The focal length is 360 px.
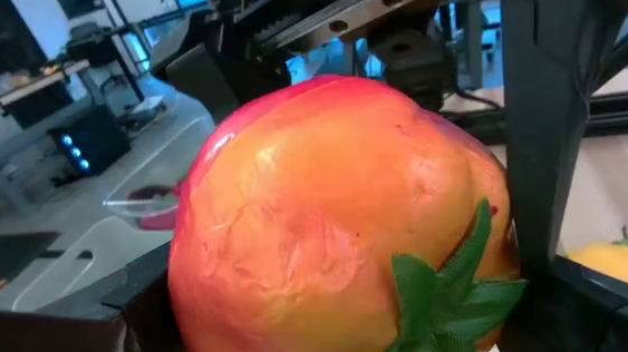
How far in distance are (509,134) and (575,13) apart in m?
0.02

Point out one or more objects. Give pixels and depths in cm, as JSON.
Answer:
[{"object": "green stem", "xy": [451, 296], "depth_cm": 6.2}]

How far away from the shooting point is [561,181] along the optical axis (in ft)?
0.22

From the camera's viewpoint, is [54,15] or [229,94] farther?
[54,15]

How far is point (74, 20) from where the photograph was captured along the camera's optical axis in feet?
12.12

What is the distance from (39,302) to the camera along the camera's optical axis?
353mm

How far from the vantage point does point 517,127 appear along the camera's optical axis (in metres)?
0.07

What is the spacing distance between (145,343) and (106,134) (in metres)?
3.89

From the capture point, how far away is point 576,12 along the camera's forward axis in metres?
0.06

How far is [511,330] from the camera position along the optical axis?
82 mm

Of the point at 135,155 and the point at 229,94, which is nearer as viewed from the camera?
the point at 229,94

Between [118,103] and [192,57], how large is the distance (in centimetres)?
487.9

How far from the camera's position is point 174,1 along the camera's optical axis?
4336mm

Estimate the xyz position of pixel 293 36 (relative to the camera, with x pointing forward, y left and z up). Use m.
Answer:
(0.128, 0.007, 0.050)

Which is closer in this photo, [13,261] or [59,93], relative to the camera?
[13,261]

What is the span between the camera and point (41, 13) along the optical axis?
3481 mm

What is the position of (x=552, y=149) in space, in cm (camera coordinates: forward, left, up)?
(6.7, -4.4, 0.5)

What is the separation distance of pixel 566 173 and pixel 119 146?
157.20 inches
